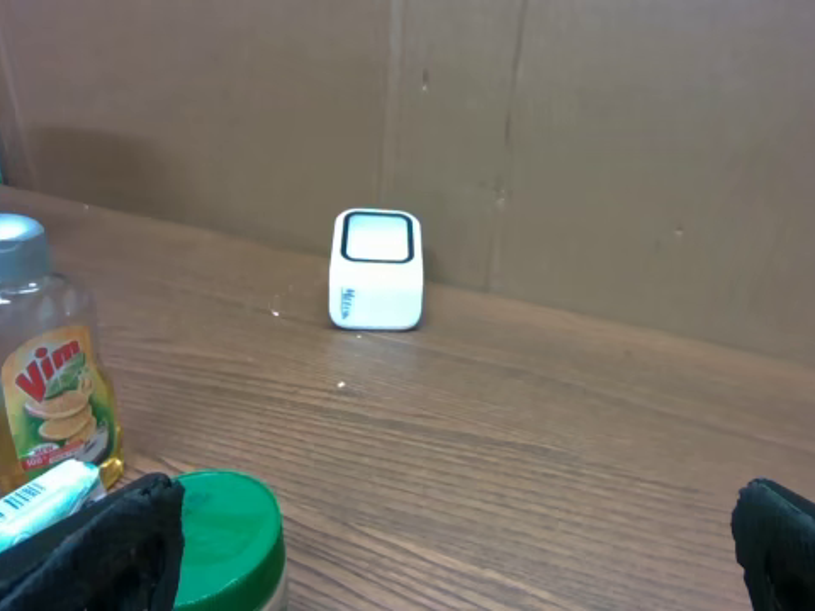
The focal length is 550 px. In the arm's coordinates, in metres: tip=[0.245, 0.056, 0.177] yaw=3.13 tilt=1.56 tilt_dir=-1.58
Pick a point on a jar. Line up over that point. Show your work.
Jar: at (224, 535)
Spot straight below the gripper: below the picture
Offset right in the picture ≈ -0.081 m
Offset up in the picture ≈ 0.076 m
Picture right, in the arm's axes = (cos(yaw), sin(yaw)) = (cos(3.13), sin(3.13)) = (-1.000, 0.012)
Picture up, in the arm's axes = (-sin(yaw), cos(yaw)) = (-0.012, -1.000)
Move = offset right × picture right + offset up × picture up = -0.081 × (-1.000, 0.012) + 0.076 × (-0.012, -1.000) = (0.080, -0.077) m
New position = tip + move = (0.245, 0.056) + (0.080, -0.077) = (0.325, -0.021) m
Length of the move = √(0.080² + (-0.077)²) = 0.111 m
Lined up to begin with (within 0.02 m)? 0.111 ≥ 0.02, so no
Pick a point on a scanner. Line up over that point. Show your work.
Scanner: at (377, 269)
Spot straight below the gripper: below the picture
Offset right in the picture ≈ -0.079 m
Offset up in the picture ≈ 0.421 m
Picture right, in the arm's axes = (cos(yaw), sin(yaw)) = (cos(3.13), sin(3.13)) = (-1.000, 0.012)
Picture up, in the arm's axes = (-sin(yaw), cos(yaw)) = (-0.012, -1.000)
Move = offset right × picture right + offset up × picture up = -0.079 × (-1.000, 0.012) + 0.421 × (-0.012, -1.000) = (0.074, -0.422) m
New position = tip + move = (0.245, 0.056) + (0.074, -0.422) = (0.319, -0.366) m
Length of the move = √(0.074² + (-0.422)²) = 0.428 m
Lined up to begin with (within 0.02 m)? 0.428 ≥ 0.02, so no
